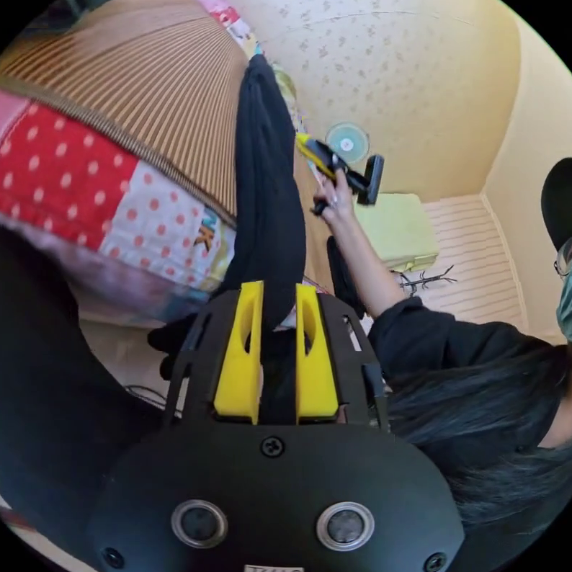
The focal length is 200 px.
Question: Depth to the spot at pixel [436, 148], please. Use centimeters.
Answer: 200.6 cm.

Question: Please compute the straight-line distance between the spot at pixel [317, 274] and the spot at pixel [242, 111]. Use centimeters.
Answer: 69.4 cm.

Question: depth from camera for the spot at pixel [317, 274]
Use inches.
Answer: 35.4 in.

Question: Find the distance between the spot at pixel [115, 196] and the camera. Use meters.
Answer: 0.179 m.

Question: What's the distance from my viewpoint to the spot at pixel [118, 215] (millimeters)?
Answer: 193 mm.

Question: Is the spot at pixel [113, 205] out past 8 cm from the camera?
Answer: Yep.

